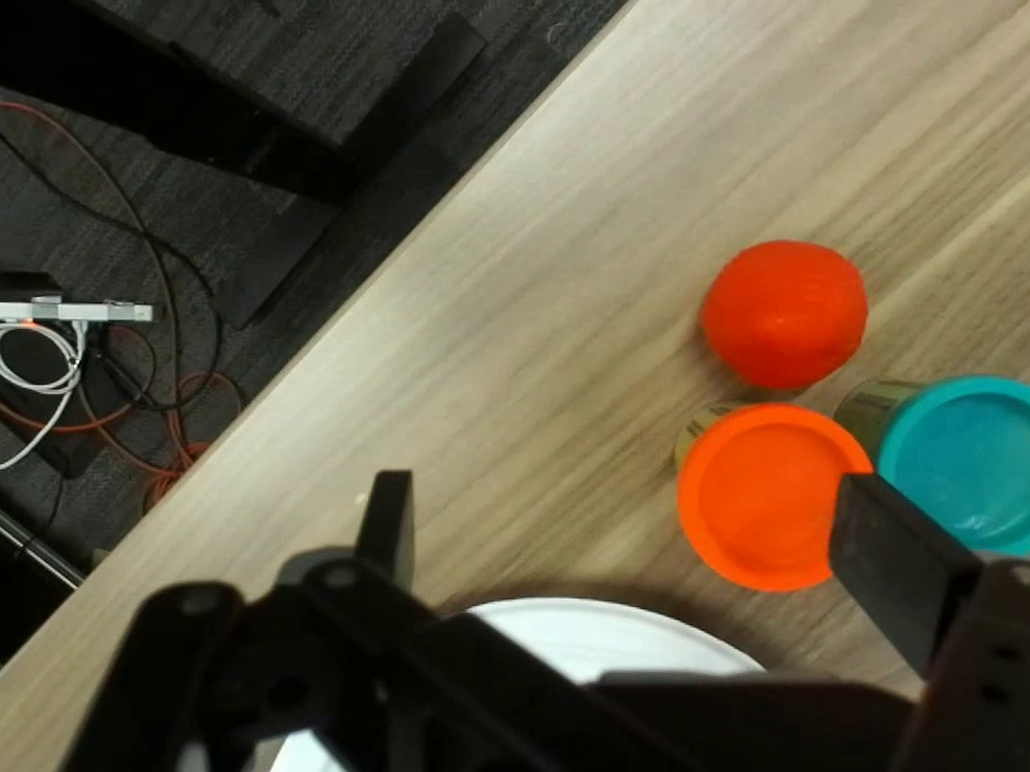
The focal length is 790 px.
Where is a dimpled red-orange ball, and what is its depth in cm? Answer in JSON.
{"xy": [781, 317], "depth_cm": 21.1}
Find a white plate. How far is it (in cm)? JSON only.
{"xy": [590, 636], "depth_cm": 25.9}
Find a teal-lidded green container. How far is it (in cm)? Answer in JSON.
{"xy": [968, 438], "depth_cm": 20.8}
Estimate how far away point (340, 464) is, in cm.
27.7
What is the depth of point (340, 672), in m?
0.11
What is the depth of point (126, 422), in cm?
143.2
